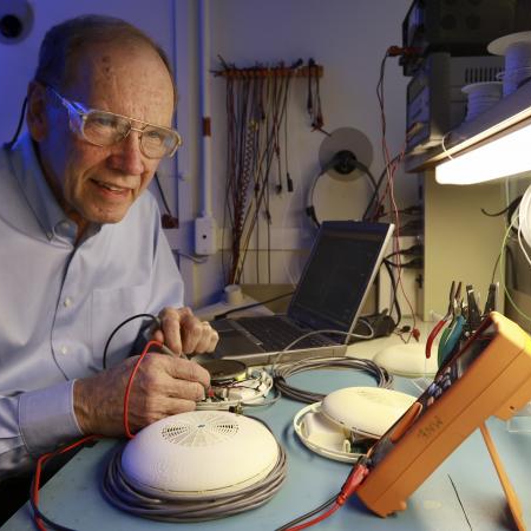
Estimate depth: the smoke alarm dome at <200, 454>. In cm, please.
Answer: I'd say 72.8 centimeters.
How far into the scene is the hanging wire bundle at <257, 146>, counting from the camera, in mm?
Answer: It's about 2157 millimeters away.
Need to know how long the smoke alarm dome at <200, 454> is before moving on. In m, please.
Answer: My estimate is 0.196 meters.
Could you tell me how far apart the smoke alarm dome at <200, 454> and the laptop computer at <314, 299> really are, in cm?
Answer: Best guess: 85.9 centimeters.
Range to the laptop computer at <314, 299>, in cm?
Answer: It's 153.6 centimeters away.
